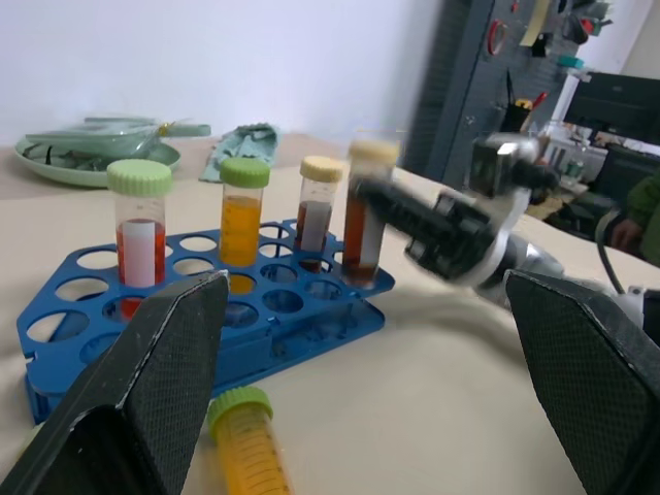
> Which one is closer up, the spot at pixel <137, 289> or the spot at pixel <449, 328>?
The spot at pixel <137, 289>.
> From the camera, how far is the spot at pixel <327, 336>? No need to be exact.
302 mm.
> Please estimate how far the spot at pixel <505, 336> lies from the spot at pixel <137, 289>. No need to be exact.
292 mm.
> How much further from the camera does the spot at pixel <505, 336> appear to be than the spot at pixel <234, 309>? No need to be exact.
90 mm.
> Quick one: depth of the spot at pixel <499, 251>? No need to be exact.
287 mm.
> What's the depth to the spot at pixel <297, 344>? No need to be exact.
287 mm.
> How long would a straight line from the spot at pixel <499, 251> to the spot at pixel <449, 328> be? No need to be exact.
89 mm.
